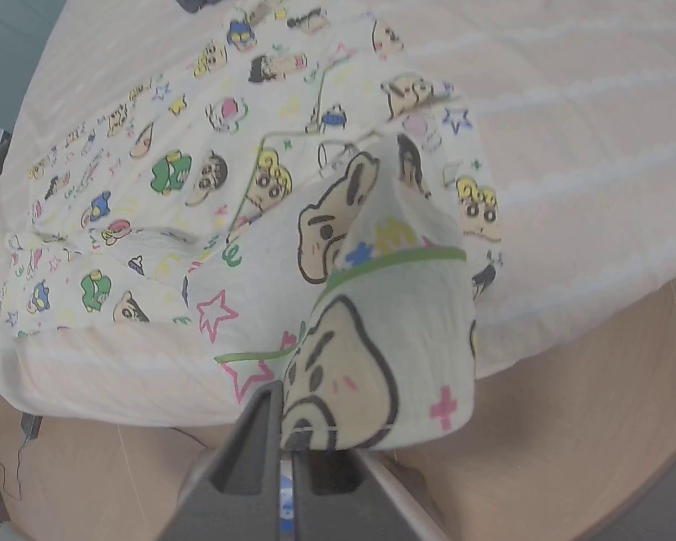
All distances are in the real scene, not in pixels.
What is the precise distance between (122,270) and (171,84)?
0.22 metres

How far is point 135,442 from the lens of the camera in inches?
26.27

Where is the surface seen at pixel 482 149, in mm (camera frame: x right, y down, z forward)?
(114, -88, 201)

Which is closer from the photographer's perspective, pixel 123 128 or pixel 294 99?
pixel 294 99

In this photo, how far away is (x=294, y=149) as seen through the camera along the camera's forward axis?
204 millimetres

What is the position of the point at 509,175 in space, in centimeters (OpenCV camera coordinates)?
(13.1, -6.7, 19.8)

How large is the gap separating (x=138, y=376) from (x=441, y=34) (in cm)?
43.9

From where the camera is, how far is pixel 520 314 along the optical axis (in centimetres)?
19.4

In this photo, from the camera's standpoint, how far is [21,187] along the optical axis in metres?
0.31

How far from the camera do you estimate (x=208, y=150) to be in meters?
0.23

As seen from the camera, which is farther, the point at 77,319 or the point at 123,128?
the point at 123,128

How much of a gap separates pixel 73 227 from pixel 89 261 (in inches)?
3.12

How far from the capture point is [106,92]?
11.45 inches

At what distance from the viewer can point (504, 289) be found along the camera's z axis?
19.4 cm

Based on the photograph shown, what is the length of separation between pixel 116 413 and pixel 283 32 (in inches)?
18.48

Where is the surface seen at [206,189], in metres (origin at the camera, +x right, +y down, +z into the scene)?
(-0.111, -0.068, 0.220)

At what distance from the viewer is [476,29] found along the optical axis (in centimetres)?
21.4

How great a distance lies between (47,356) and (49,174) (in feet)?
0.92

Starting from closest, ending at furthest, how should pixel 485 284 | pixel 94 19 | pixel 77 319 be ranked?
pixel 485 284 → pixel 77 319 → pixel 94 19

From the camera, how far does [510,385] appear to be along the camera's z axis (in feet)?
1.85

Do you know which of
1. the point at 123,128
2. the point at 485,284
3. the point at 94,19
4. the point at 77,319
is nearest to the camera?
the point at 485,284

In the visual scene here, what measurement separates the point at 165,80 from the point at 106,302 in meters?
0.27

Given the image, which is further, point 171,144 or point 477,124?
point 171,144
